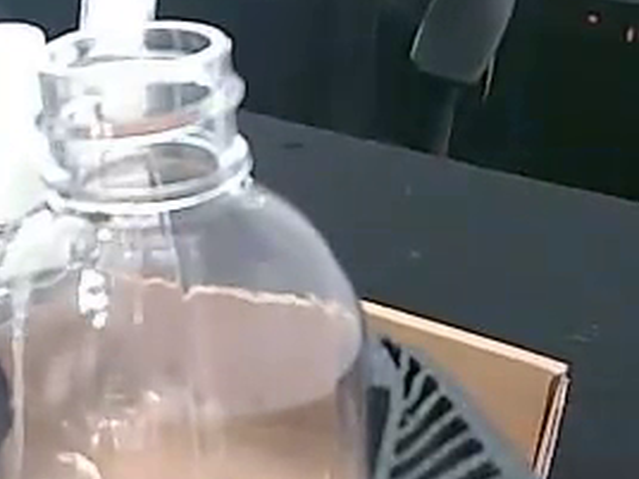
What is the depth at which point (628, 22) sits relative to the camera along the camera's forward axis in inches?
62.10

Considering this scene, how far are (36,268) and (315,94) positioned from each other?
29.14 inches

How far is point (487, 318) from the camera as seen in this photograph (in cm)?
40.3

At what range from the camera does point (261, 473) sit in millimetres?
114

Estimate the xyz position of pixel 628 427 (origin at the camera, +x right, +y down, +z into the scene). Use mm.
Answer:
(97, 59, 359)

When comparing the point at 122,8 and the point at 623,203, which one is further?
the point at 623,203

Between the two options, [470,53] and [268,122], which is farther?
[470,53]

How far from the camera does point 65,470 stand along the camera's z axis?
0.113 meters

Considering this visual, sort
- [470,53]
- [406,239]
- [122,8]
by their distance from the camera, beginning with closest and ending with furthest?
[122,8]
[406,239]
[470,53]

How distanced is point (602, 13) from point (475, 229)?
3.995 feet

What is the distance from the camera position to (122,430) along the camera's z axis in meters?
0.111

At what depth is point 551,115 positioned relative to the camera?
167.2cm

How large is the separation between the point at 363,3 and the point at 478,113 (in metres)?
0.681

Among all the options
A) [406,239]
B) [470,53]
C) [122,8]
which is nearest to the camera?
[122,8]

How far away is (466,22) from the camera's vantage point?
986 millimetres

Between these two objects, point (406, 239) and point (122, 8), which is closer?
point (122, 8)

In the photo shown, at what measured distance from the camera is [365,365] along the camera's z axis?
0.119m

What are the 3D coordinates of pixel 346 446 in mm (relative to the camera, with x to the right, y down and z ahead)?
(3, 22, 117)

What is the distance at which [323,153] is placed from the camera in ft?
1.624

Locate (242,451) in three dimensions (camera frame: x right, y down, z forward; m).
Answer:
(-0.008, 0.022, 0.113)

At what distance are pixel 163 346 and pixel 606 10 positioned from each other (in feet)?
5.125

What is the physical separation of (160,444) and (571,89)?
160.2 centimetres
